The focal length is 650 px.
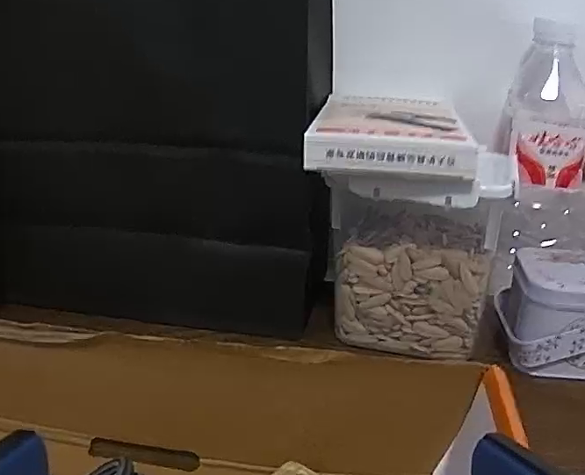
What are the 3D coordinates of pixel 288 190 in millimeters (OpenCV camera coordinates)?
(-2, -30, 416)

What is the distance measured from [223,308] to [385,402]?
0.190 metres

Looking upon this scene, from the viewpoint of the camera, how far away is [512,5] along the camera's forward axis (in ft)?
1.516

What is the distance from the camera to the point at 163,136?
42.7 cm

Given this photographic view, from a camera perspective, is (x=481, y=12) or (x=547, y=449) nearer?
(x=547, y=449)

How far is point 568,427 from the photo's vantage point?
1.138 ft

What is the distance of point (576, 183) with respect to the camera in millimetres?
442

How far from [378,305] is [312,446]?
142 mm

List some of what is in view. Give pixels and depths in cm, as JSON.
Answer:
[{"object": "flat white box", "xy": [393, 142], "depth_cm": 35.7}]

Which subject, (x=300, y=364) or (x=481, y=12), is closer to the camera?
(x=300, y=364)

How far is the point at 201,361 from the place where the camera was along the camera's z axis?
288mm

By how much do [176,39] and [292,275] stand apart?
0.172 m

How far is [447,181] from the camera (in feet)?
1.203

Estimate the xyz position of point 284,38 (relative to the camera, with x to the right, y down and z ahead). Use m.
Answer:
(-0.004, -0.121, 0.385)

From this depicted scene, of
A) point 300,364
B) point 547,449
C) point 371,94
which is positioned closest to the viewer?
point 300,364

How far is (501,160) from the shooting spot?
406mm

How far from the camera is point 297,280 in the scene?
1.416ft

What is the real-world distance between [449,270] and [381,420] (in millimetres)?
140
